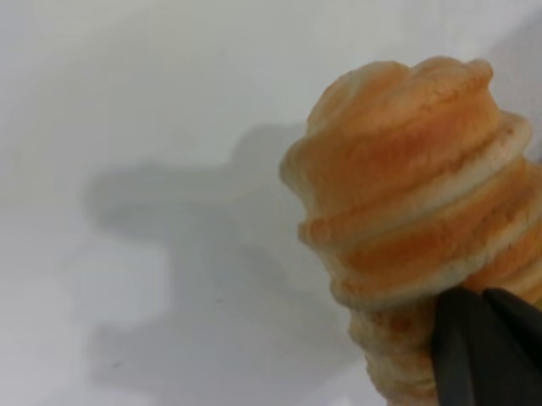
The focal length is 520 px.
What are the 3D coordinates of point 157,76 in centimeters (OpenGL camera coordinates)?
(-5.4, 6.1, -23.8)

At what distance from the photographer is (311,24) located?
24.7cm

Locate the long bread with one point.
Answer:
(415,228)

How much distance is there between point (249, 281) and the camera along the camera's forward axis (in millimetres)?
234

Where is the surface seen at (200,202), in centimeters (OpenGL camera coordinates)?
(-3.5, 0.3, -23.4)

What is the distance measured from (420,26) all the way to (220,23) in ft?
0.31

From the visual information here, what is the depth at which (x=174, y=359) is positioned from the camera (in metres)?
0.23

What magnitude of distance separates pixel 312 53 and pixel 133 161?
0.318 feet

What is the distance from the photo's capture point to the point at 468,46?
254mm

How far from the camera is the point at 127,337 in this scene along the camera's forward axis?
0.23m

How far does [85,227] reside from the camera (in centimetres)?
22.8

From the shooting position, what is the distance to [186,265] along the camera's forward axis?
9.10 inches

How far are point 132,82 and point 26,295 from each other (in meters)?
0.10

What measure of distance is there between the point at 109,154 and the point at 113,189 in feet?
0.05

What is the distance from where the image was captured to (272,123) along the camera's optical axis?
0.790 feet
